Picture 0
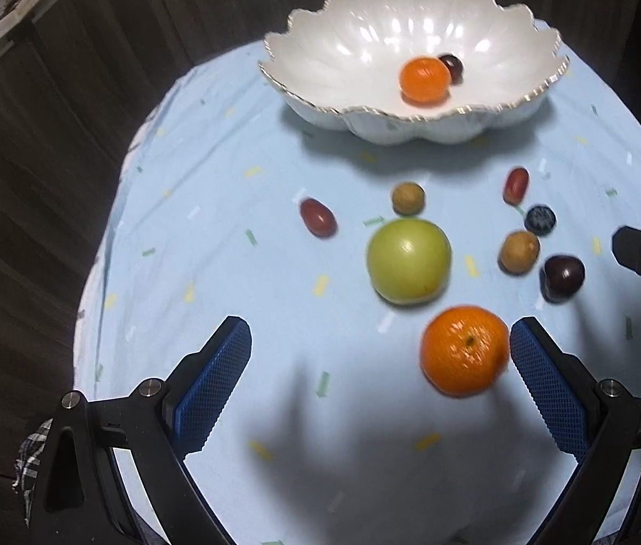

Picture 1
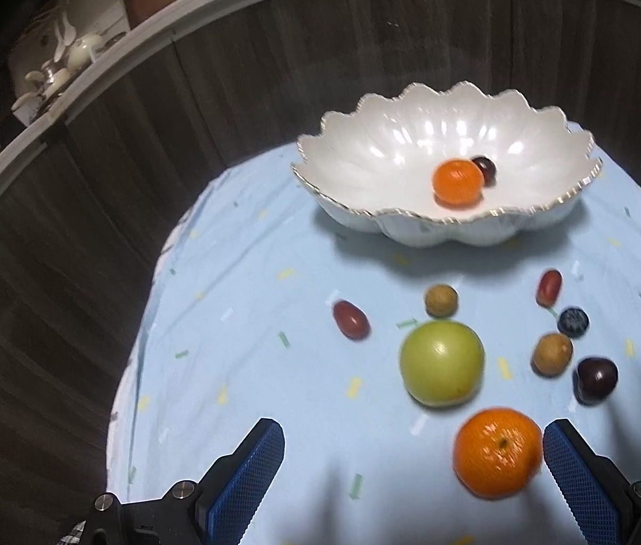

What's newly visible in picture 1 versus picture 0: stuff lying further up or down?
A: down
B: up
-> B: up
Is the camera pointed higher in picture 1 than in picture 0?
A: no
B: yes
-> B: yes
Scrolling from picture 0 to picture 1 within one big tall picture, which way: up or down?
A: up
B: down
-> A: up
